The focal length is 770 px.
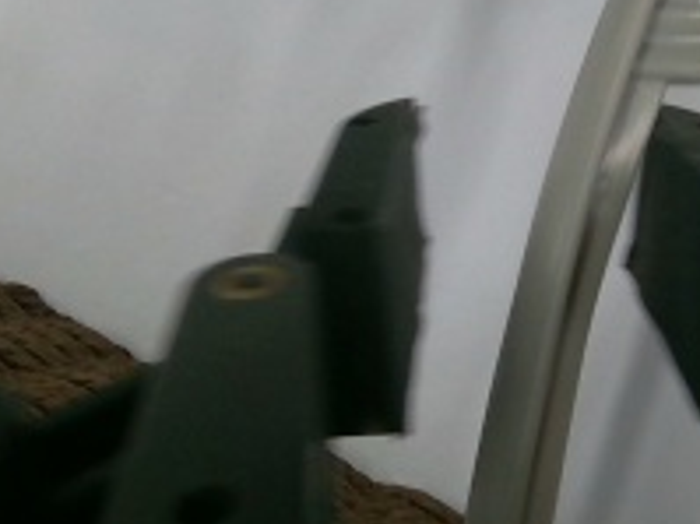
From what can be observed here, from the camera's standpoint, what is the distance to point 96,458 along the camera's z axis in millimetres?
77

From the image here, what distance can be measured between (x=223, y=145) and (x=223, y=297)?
158 millimetres

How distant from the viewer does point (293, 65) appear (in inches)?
9.13

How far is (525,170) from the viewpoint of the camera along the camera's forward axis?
0.710ft

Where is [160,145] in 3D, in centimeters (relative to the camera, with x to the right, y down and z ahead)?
(-5.4, -3.4, 23.7)

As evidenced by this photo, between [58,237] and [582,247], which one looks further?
[58,237]

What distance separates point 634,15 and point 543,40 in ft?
0.41

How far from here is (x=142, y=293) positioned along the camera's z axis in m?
0.23

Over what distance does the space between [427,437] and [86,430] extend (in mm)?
149

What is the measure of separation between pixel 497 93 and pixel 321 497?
18.0cm

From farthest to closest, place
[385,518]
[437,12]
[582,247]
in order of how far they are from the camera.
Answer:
[437,12], [385,518], [582,247]

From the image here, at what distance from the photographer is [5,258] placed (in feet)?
0.79

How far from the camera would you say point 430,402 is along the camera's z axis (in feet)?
0.71

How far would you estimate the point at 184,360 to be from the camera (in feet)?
0.24

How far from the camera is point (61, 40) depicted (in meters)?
0.24

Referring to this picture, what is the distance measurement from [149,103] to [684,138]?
17.9 centimetres

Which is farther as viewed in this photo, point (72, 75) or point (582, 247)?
point (72, 75)

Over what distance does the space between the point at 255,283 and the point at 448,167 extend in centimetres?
14.5

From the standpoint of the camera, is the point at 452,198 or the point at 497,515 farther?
the point at 452,198

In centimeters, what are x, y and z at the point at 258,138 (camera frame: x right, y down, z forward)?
(-2.6, -3.6, 23.2)

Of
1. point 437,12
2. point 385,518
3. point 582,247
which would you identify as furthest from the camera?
point 437,12

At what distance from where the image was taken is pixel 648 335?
0.21 m

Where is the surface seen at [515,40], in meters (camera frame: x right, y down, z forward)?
(0.049, -0.066, 0.221)
